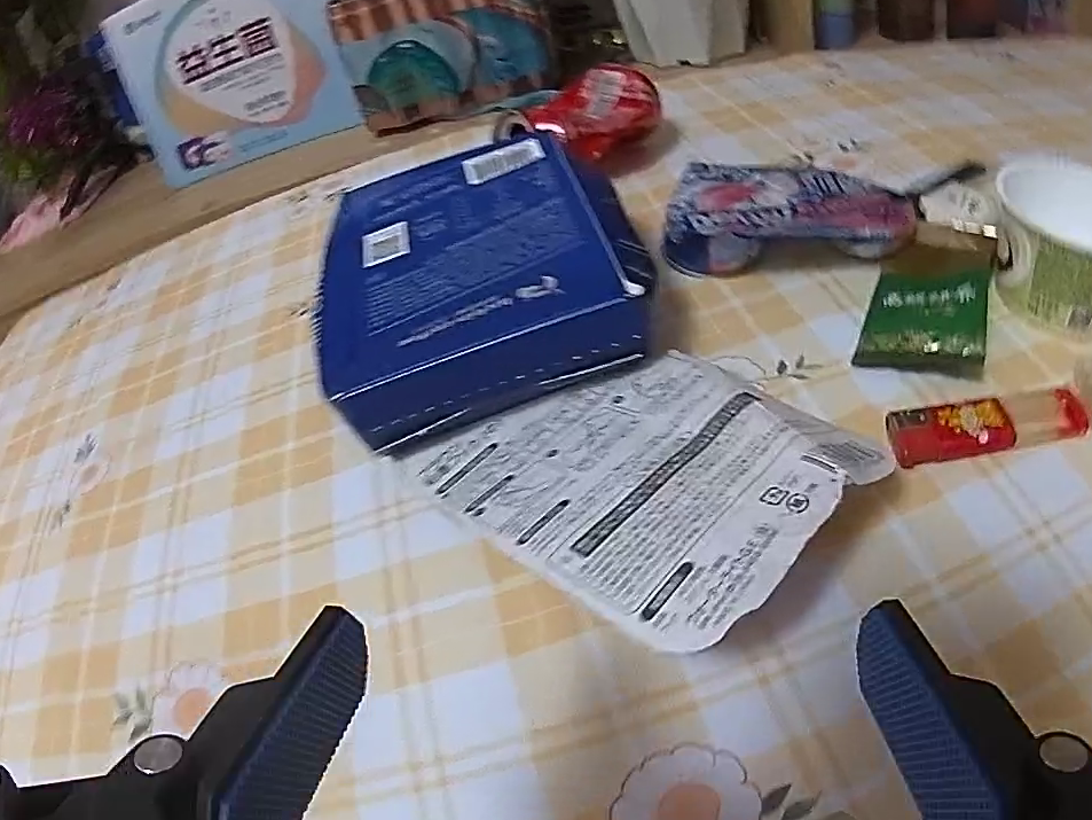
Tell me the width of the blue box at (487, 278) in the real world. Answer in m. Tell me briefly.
Around 0.140 meters, I'd say.
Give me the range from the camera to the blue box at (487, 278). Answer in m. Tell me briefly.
0.279 meters, roughly.
